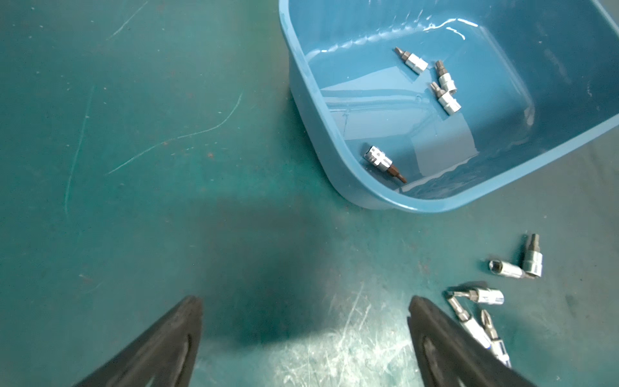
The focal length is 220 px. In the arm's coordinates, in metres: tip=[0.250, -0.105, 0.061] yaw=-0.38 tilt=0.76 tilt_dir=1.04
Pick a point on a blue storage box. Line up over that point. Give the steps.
Blue storage box: at (529, 55)
Spot straight below the gripper: (295, 292)
Offset right in the picture ≈ 0.208 m
Offset up in the picture ≈ 0.184 m
Picture right, in the arm's axes = (cos(yaw), sin(yaw)) = (cos(-0.38), sin(-0.38)) = (0.929, -0.371)
Picture up, in the arm's axes = (-sin(yaw), cos(yaw)) = (0.371, 0.929)
Move = offset right * picture right + offset up * picture up = 0.208 * (0.929, -0.371) + 0.184 * (0.371, 0.929) = (0.261, 0.094) m
Target = tip + move = (0.250, -0.105) + (0.261, 0.094) = (0.511, -0.011) m
Length of the move = sqrt(0.261^2 + 0.094^2) = 0.277 m
Lined up already (within 0.02 m)? 0.277 >= 0.02, so no
